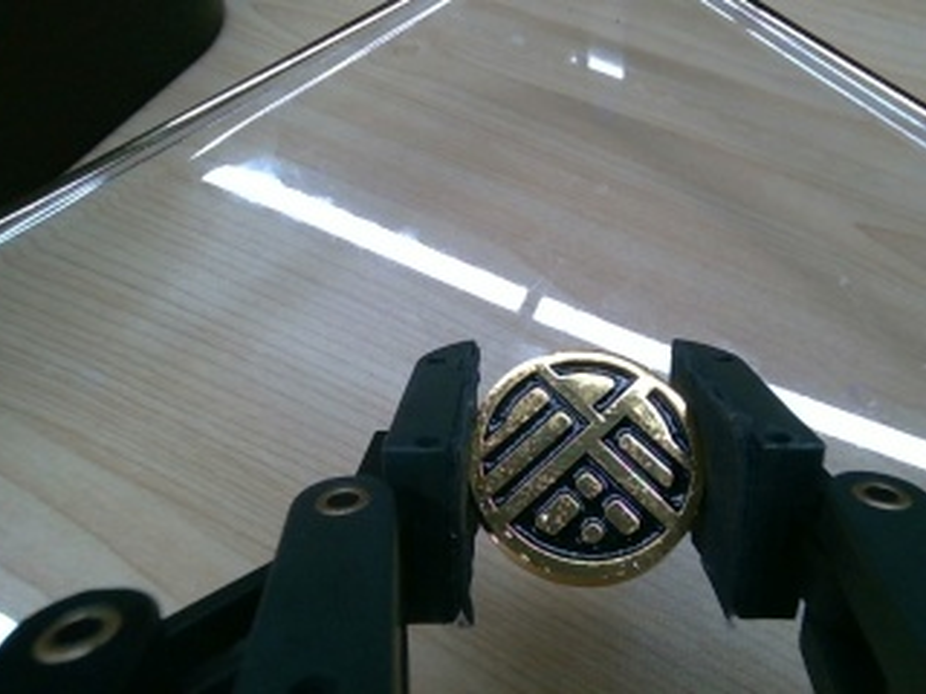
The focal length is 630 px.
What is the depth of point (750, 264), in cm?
17.5
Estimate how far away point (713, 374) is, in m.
0.085
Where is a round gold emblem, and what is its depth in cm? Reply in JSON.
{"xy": [585, 478], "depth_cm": 7.3}
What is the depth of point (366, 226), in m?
0.176
